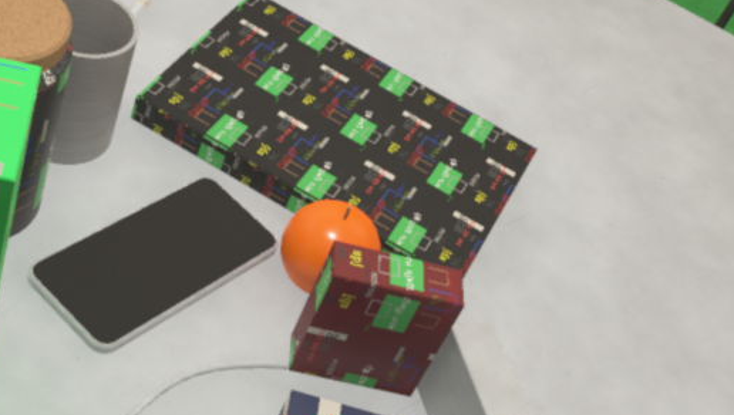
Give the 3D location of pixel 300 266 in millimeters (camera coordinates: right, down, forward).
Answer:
(-39, 35, 737)

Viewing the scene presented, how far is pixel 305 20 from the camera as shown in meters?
0.929

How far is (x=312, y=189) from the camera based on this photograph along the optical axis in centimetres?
80.5

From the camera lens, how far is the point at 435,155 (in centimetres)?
86.9

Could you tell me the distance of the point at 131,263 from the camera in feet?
2.392

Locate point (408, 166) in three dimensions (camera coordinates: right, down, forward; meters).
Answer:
(0.029, -0.028, 0.852)

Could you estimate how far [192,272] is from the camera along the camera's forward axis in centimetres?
74.0

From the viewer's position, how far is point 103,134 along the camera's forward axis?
776 millimetres

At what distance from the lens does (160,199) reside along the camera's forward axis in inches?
30.37

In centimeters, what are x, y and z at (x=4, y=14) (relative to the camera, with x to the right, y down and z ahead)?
(-18.7, -10.0, 63.7)

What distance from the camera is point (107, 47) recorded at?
78.4cm

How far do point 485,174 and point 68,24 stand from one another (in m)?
0.337

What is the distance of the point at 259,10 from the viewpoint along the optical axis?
91.9 cm
